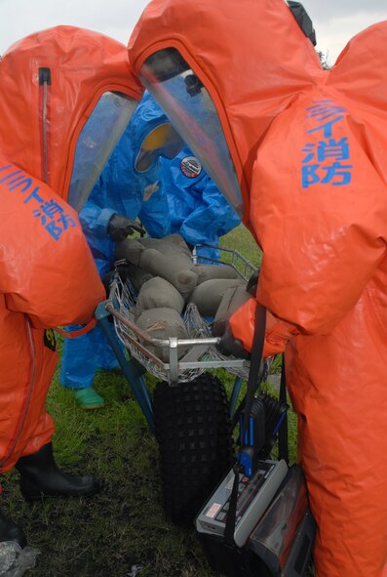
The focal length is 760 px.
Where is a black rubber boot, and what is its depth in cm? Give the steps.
Position in the image: (51, 477)
Opposite edges: (16, 467), (96, 491)
Span in the image = sqrt((96 - 16)^2 + (491 - 467)^2) = 84 px
True span: about 31.9 cm
Depth = focal length * true span / span in the image = 760 * 31.9 / 84 = 288.6 cm
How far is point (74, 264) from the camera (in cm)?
227.2
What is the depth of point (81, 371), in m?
3.57
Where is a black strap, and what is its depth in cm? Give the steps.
Position in the image: (246, 417)
Opposite edges: (226, 544), (261, 306)
Span in the image = sqrt((261 - 226)^2 + (544 - 306)^2) = 241 px
True span: about 64.9 cm
Depth = focal length * true span / span in the image = 760 * 64.9 / 241 = 204.7 cm
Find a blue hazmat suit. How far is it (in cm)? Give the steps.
Position in the image: (96, 225)
Opposite edges: (75, 386), (148, 96)
Span in the image = sqrt((148 - 75)^2 + (386 - 96)^2) = 299 px
True span: about 126.3 cm
Depth = focal length * true span / span in the image = 760 * 126.3 / 299 = 321.0 cm
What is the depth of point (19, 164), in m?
2.36
